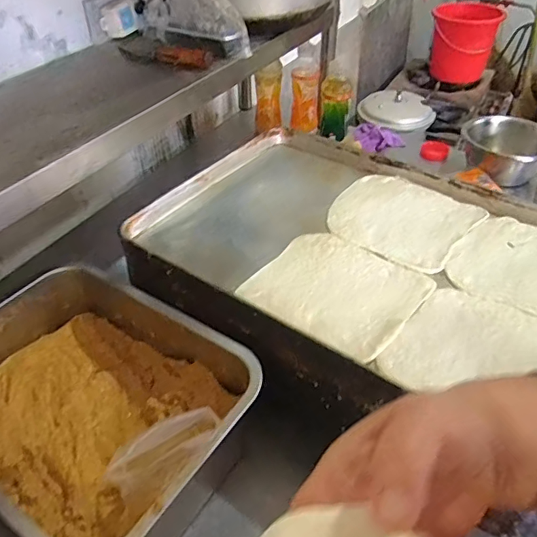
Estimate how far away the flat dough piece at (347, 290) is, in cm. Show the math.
Edges: (234, 293), (436, 284)
True size ≈ 25.1 cm
Apparent size = √((436 - 234)² + (293 - 284)²) = 202 px
Focal length ≈ 490 px
Distance from the camera = focal length × true size / apparent size = 490 × 25.1 / 202 = 60.9 cm
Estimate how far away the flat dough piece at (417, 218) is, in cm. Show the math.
Edges: (326, 222), (488, 215)
True size ≈ 24.3 cm
Apparent size = √((488 - 326)² + (222 - 215)²) = 162 px
Distance from the camera = focal length × true size / apparent size = 490 × 24.3 / 162 = 73.5 cm
